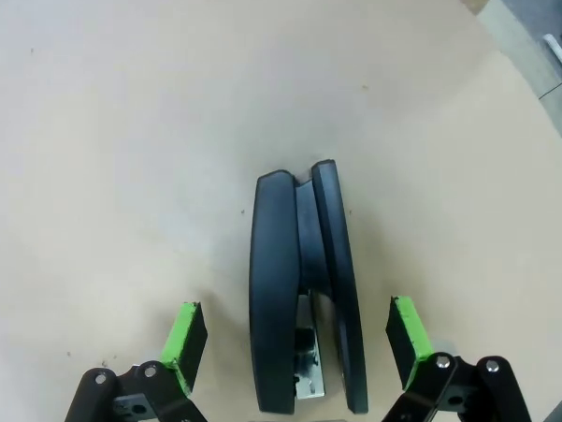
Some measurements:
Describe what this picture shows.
A black stapler lies on its side on a pale surface, between the two green-marked fingers of a black gripper.
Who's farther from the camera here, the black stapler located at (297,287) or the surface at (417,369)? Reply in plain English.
Probably the black stapler located at (297,287).
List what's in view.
A black stapler, a pale tabletop, two black gripper fingers with green strips, and a bit of floor in the top right corner.
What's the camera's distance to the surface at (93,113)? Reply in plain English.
Close to 15.8 centimetres.
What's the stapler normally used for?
Fastening sheets of paper together
